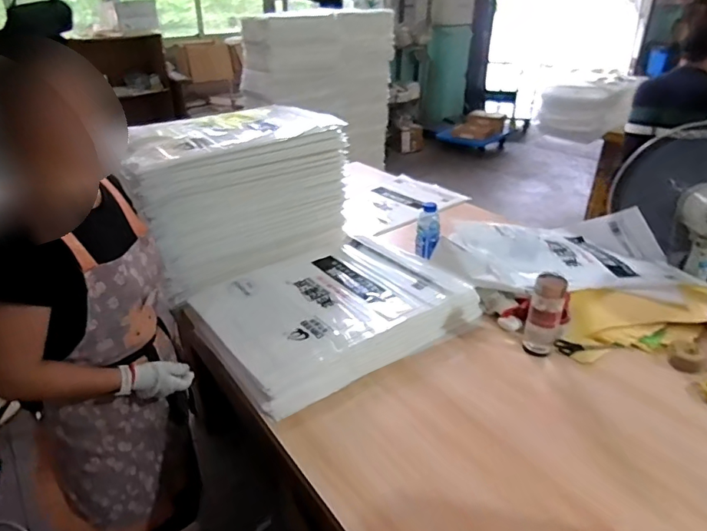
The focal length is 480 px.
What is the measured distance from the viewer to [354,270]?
1.356 m

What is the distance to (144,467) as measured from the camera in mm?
1061

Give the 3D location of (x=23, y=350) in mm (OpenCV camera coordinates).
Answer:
(-566, 145, 784)

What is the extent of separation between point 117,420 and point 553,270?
1191 mm

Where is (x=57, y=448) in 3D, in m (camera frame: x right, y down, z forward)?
(-0.624, 0.384, 0.971)

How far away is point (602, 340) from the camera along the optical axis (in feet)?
3.948

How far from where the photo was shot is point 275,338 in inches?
42.89

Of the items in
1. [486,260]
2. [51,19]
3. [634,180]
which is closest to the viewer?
[51,19]

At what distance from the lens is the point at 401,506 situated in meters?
0.808

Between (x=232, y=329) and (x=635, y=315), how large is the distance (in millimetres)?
989

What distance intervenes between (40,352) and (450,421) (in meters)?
0.774

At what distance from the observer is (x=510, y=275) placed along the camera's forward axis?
1.318 metres

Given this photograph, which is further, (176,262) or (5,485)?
(5,485)

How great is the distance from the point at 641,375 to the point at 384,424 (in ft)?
1.877

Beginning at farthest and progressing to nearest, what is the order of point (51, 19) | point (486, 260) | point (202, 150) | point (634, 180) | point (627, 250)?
point (634, 180), point (627, 250), point (486, 260), point (202, 150), point (51, 19)

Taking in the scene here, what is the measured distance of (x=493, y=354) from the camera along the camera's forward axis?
1.164m

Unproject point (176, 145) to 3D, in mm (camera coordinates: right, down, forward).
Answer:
(-435, -294, 1147)

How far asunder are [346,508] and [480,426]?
0.325m

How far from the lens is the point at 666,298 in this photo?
134.2cm

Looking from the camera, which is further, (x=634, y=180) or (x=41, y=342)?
(x=634, y=180)

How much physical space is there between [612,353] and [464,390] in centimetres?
37.3

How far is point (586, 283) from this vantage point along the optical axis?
1.356 metres

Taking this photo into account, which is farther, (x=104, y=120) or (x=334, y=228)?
(x=334, y=228)
